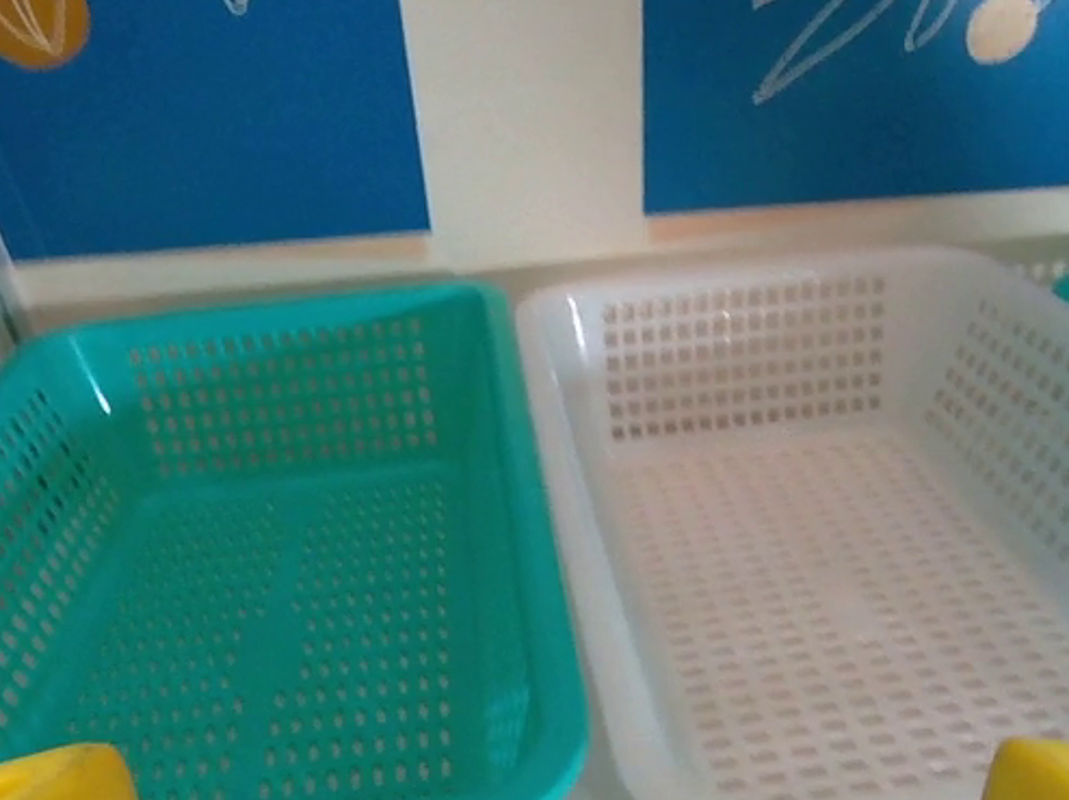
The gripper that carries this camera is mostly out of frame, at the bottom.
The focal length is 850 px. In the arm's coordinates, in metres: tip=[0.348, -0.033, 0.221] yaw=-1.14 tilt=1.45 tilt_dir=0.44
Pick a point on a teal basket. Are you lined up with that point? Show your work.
Teal basket: at (234, 545)
Going straight down, the gripper lands: below the image
Gap right in the image: about -0.182 m
Gap up in the image: about 0.304 m
Image right, in the arm's axes = (cos(yaw), sin(yaw)) = (cos(-1.14), sin(-1.14)) = (0.418, -0.909)
Image up, in the arm's axes = (-sin(yaw), cos(yaw)) = (0.909, 0.418)
Move = gap right * image right + gap up * image up = -0.182 * (0.418, -0.909) + 0.304 * (0.909, 0.418) = (0.200, 0.293) m
New position = tip + move = (0.348, -0.033) + (0.200, 0.293) = (0.548, 0.260) m
Length of the move = sqrt(0.200^2 + 0.293^2) = 0.355 m
Lined up (within 0.02 m)? 0.355 >= 0.02, so no
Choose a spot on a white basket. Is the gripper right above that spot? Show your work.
White basket: at (894, 520)
Going straight down, the gripper lands: below the image
Gap right in the image: about 0.167 m
Gap up in the image: about 0.296 m
Image right, in the arm's axes = (cos(yaw), sin(yaw)) = (cos(-1.14), sin(-1.14)) = (0.418, -0.909)
Image up, in the arm's axes = (-sin(yaw), cos(yaw)) = (0.909, 0.418)
Move = gap right * image right + gap up * image up = 0.167 * (0.418, -0.909) + 0.296 * (0.909, 0.418) = (0.339, -0.028) m
New position = tip + move = (0.348, -0.033) + (0.339, -0.028) = (0.687, -0.061) m
Length of the move = sqrt(0.339^2 + (-0.028)^2) = 0.340 m
Lined up (within 0.02 m)? 0.340 >= 0.02, so no
